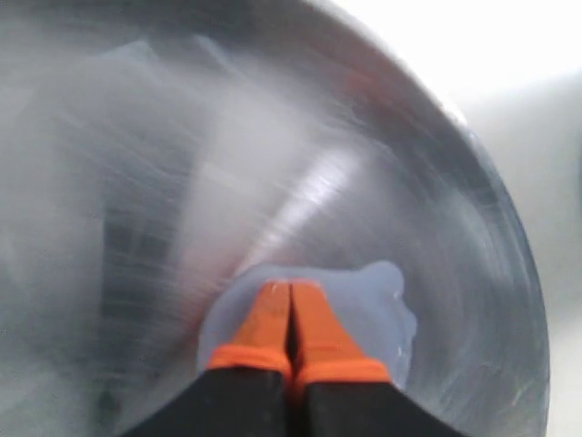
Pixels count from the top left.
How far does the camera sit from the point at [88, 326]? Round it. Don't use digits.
Eleven centimetres
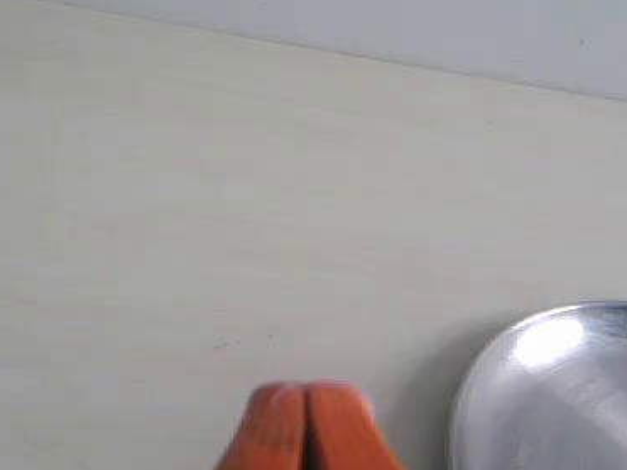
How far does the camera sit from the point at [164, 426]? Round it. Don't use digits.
Thirty-four centimetres
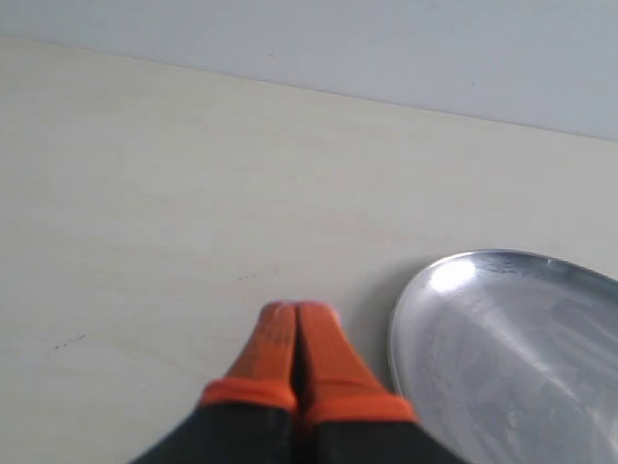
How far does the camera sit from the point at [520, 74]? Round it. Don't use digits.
Sixty-five centimetres
